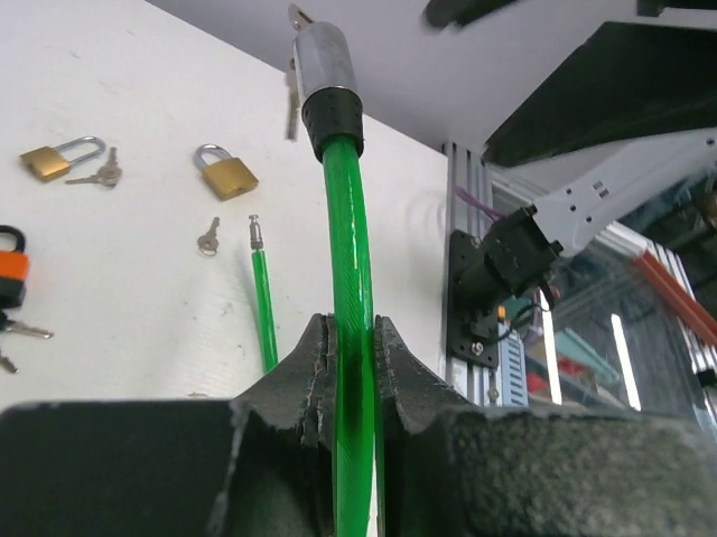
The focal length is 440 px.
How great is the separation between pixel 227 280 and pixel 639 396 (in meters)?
0.590

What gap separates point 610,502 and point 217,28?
2.497ft

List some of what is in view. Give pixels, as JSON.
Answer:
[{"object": "green cable", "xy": [344, 224]}]

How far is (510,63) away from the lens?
63.7cm

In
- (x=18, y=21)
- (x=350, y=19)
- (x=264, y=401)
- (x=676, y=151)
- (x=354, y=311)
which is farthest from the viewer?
(x=350, y=19)

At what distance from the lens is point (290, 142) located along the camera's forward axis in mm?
573

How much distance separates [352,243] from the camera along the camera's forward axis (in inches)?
5.23

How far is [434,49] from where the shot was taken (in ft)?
2.087

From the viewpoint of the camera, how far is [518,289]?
0.478 m

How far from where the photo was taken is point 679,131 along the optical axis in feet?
0.476

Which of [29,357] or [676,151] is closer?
[29,357]

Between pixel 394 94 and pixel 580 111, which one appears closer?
pixel 580 111

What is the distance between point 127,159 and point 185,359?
0.226 meters

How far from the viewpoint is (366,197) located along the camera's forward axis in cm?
58.4

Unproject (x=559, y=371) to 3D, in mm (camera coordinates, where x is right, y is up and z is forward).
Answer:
(264, -131, 576)

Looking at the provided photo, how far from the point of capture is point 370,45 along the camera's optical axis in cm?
64.2

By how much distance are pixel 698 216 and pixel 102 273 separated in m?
2.106

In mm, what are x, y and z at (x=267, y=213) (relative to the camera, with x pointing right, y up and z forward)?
(-104, 68, 496)
